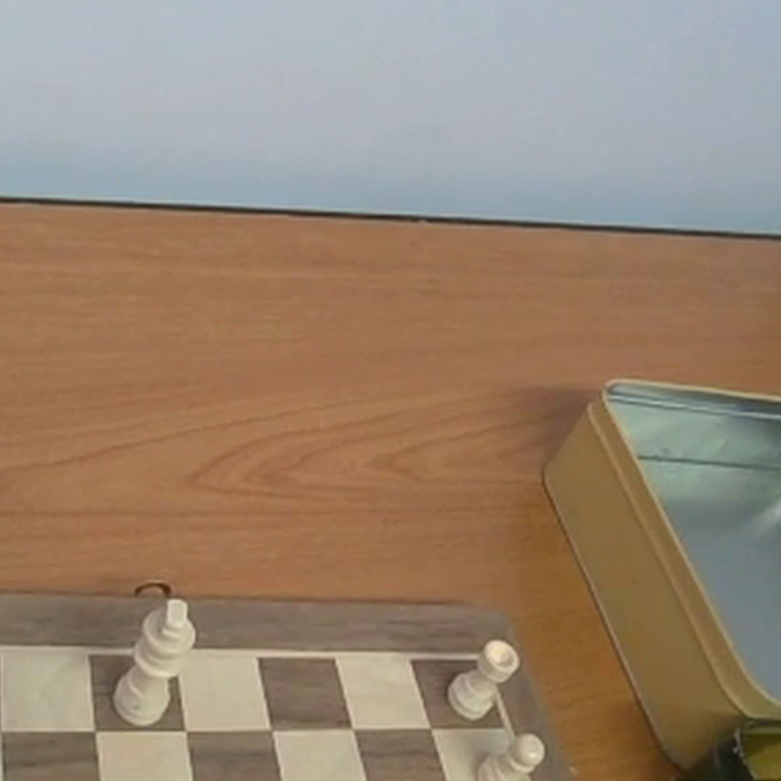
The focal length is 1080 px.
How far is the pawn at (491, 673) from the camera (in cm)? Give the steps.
Real size: about 3.2 cm
Edges: (457, 711), (513, 650)
Size in pixels = sqrt((513 - 457)^2 + (711 - 650)^2) = 83 px
Distance from the camera = focal length * real size / size in pixels = 1080 * 3.2 / 83 = 41.6 cm
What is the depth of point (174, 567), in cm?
43.7
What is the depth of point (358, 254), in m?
0.627
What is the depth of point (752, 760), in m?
0.424
